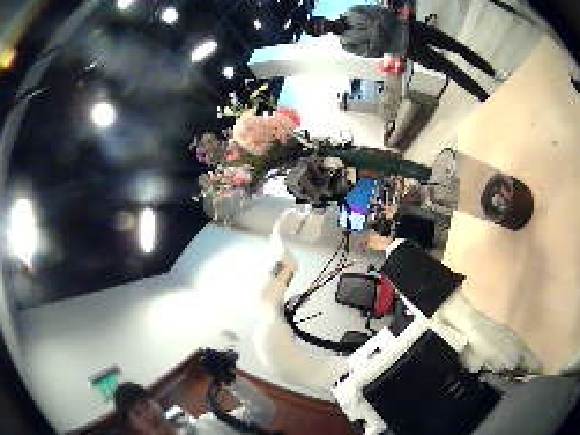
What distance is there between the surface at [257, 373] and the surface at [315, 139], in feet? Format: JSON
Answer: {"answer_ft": 5.7}
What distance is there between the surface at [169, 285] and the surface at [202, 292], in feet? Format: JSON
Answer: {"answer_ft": 1.6}
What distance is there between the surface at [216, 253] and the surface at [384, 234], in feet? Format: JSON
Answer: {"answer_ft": 7.5}
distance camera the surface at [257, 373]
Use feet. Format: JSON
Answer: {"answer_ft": 3.8}
